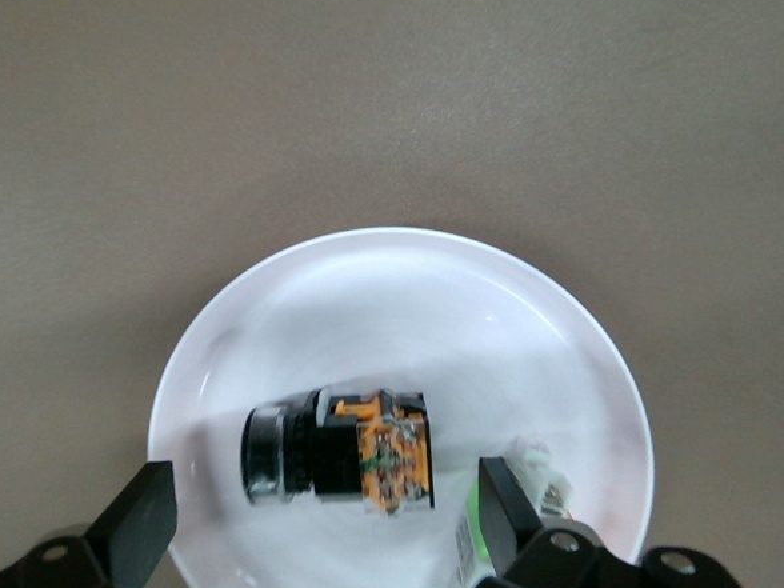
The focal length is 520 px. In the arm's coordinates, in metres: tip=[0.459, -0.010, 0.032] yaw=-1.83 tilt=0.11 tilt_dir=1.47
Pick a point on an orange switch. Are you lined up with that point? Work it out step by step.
Orange switch: pixel (339, 448)
Where the gripper would land: (335, 439)
Error right in the image ≈ 0.002 m
Error up in the image ≈ -0.003 m
Image right, in the arm's axes = (cos(yaw), sin(yaw)) = (cos(-1.83), sin(-1.83)) = (-0.256, -0.967)
Image up, in the arm's axes = (-sin(yaw), cos(yaw)) = (0.967, -0.256)
Move = error right × image right + error up × image up = 0.002 × (-0.256, -0.967) + (-0.003) × (0.967, -0.256) = (-0.003, -0.001) m
New position = tip + move = (0.459, -0.010) + (-0.003, -0.001) = (0.456, -0.011) m
Distance to move = √((-0.003)² + (-0.001)²) = 0.003 m
Lined up (within 0.02 m)? 0.003 < 0.02, so yes
